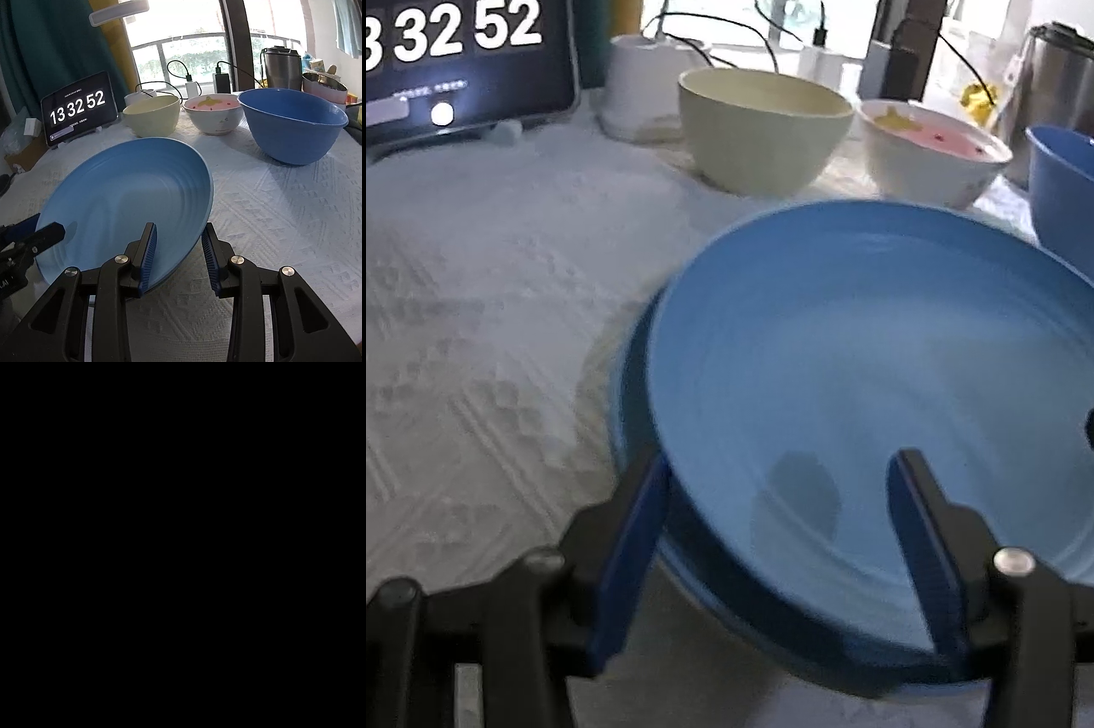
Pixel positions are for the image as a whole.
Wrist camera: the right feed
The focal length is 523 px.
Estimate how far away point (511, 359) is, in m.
0.189
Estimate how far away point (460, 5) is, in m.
0.296
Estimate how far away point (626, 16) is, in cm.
40.7
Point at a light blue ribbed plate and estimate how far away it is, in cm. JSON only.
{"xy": [862, 362], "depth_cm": 18.4}
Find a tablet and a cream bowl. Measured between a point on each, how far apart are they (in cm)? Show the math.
Tablet: at (432, 56), depth ~ 29.5 cm
Cream bowl: at (765, 140), depth ~ 29.3 cm
Difference across the image ~ 27.4 cm
Depth difference = 29.5 - 29.3 = 0.2 cm
Total distance = sqrt(difference across the image**2 + depth difference**2) = sqrt(27.4**2 + 0.2**2) = 27.4 cm
